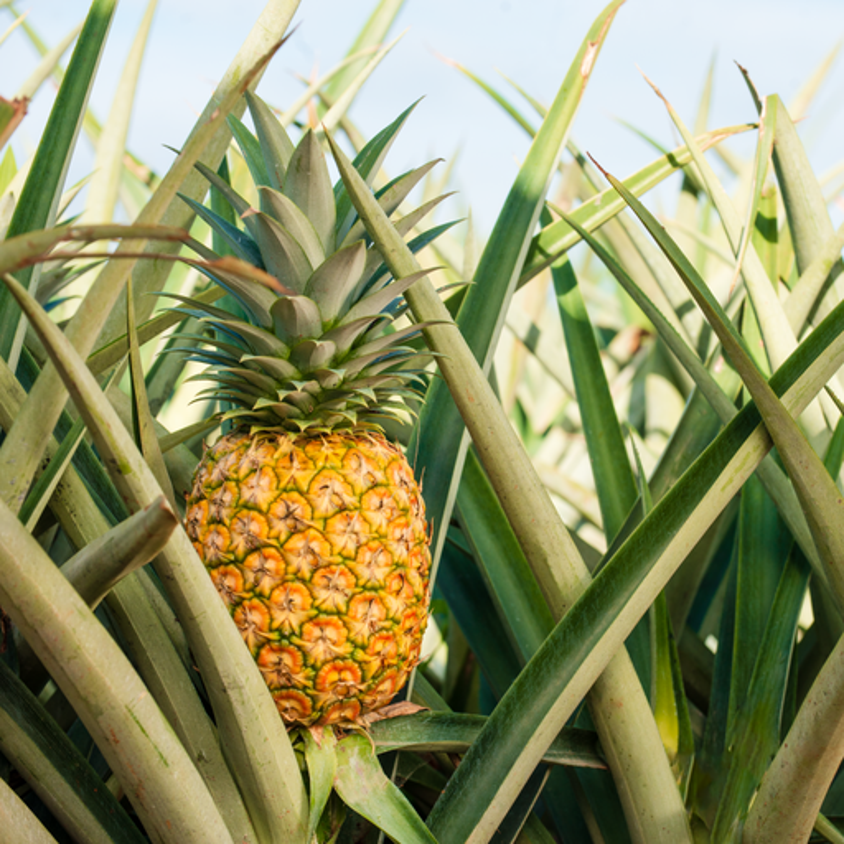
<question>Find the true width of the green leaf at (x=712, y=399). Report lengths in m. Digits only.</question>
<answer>0.050</answer>
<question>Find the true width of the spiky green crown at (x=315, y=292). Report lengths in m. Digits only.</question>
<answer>0.116</answer>
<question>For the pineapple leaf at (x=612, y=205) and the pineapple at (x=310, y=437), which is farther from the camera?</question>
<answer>pineapple leaf</answer>
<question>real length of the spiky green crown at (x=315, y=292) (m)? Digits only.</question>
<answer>0.165</answer>
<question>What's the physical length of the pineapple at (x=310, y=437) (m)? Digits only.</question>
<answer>0.301</answer>
